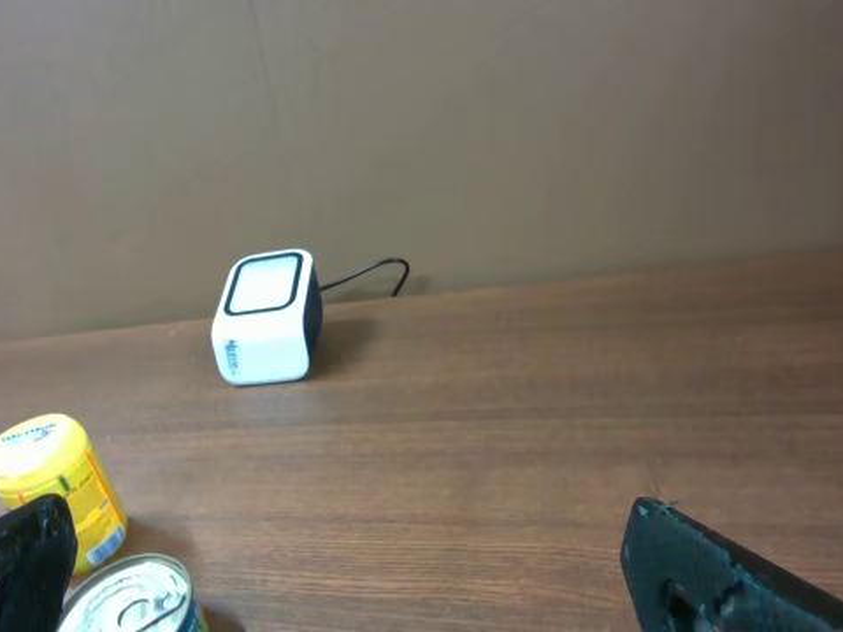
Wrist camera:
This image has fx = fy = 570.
To get to the tin can near (134,597) in this view, which way must the white barcode scanner near (271,306) slide, left or right?
(A) right (B) left
(B)
Depth relative to the camera, the tin can near (134,597) vs the white barcode scanner near (271,306): closer or farther?
(A) farther (B) closer
(B)
Direction in the image for moving the tin can near (134,597) to the white barcode scanner near (271,306)? Pick up or down.
(A) down (B) up
(B)
